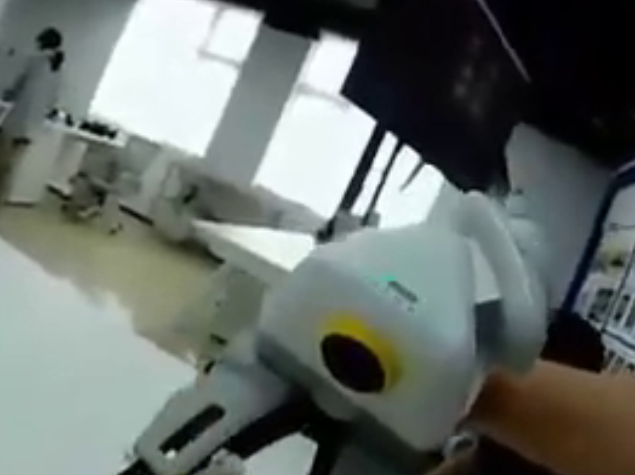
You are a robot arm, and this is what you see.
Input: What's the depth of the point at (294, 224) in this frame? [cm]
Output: approx. 503.7 cm
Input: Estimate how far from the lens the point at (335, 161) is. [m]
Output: approx. 5.135 m
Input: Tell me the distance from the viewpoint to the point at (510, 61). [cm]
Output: approx. 107.9 cm
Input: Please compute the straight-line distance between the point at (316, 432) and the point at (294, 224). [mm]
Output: approx. 4857 mm
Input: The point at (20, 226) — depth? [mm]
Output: approx. 3432 mm
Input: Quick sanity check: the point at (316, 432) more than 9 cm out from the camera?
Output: yep
